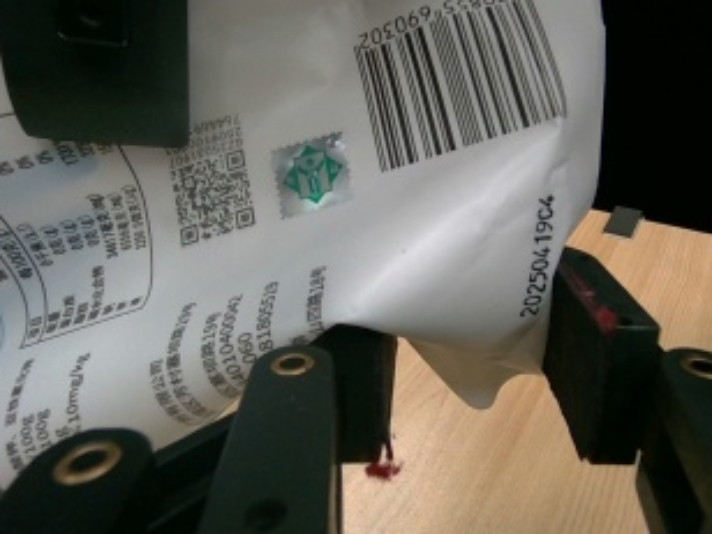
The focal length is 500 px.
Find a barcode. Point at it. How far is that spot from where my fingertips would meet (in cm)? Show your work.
Where the fingertips would meet: pixel (461, 290), depth ≈ 11.4 cm
Barcode: pixel (461, 77), depth ≈ 7.6 cm
Forward = object depth − fingertip depth = 7.6 − 11.4 = -3.8 cm
Right of the fingertips ≈ -0.3 cm
Down from the fingertips ≈ -3.5 cm
Straight-line distance = √(forward² + right² + down²) = √((-3.8)² + (-0.3)² + (-3.5)²) = 5.2 cm
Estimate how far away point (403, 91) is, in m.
0.08
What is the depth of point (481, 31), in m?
0.07
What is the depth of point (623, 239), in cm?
36.1
